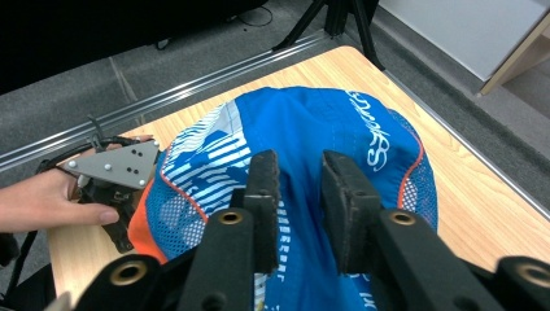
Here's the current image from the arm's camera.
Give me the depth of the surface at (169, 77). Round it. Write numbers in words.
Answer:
One hundred forty-one centimetres
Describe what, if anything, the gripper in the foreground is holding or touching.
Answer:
Its black fingers are at the blue fabric, which is bunched up between them, though a firm grip isn't clear.
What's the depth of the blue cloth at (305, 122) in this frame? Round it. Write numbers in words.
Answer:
Thirteen centimetres
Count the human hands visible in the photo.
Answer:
One
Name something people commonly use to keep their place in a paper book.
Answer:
A bookmark
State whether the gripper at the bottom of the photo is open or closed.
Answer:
Partly open
